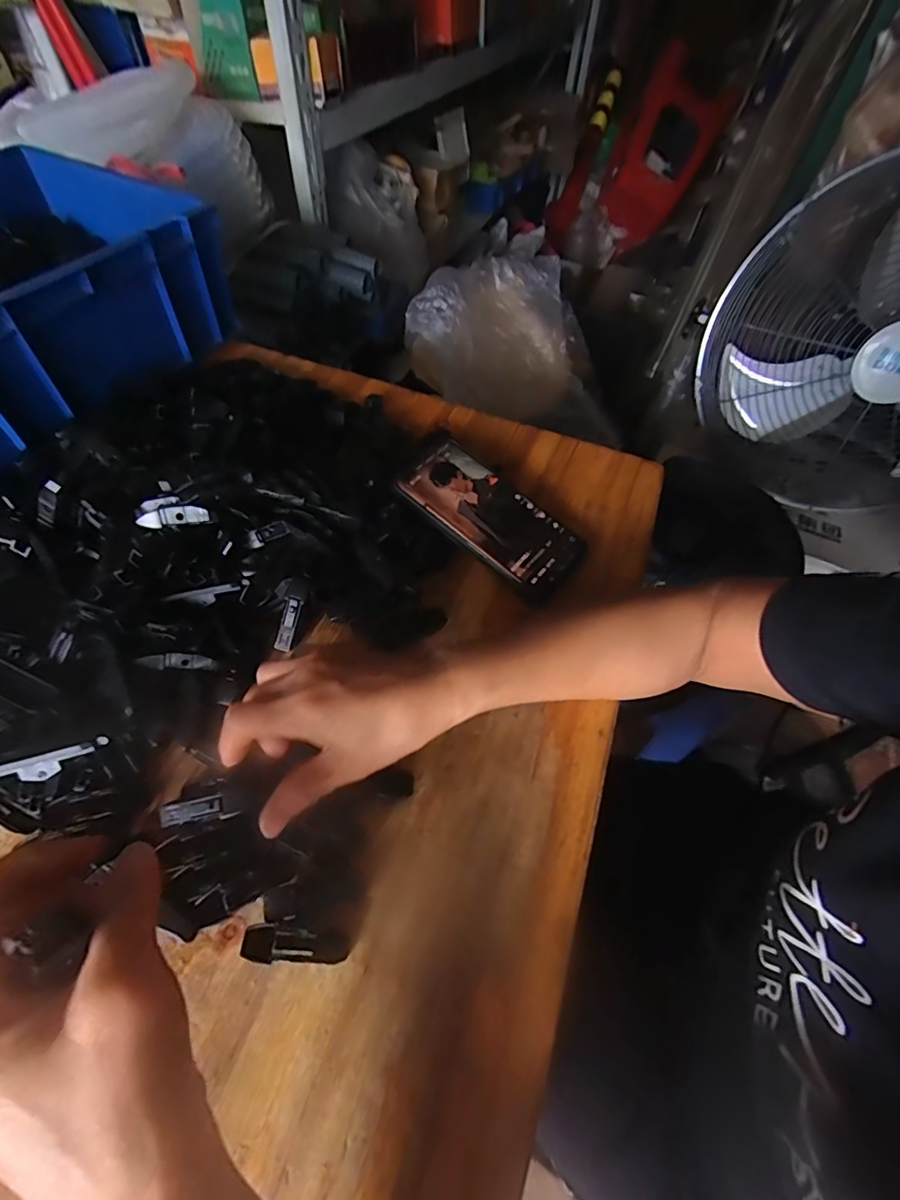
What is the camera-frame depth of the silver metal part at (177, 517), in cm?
33.7
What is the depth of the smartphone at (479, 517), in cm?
40.5
